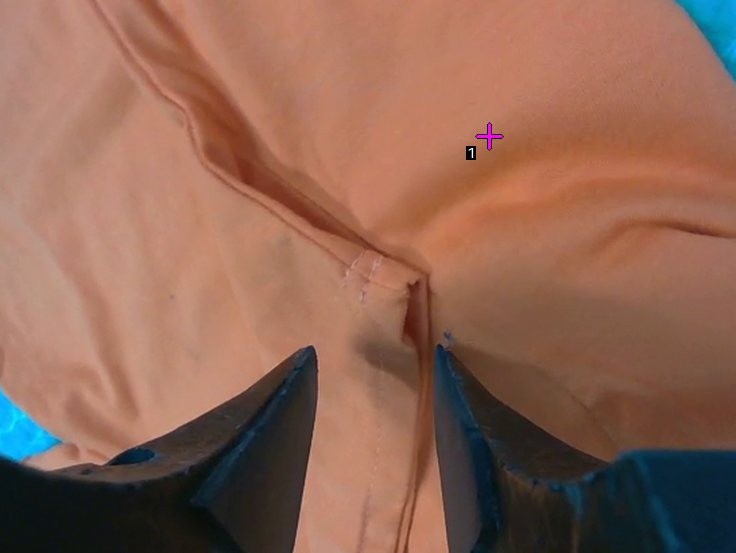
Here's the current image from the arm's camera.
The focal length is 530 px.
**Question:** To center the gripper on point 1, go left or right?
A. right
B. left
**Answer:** A

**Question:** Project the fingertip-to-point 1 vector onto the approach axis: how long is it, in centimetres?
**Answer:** 2.0 centimeters

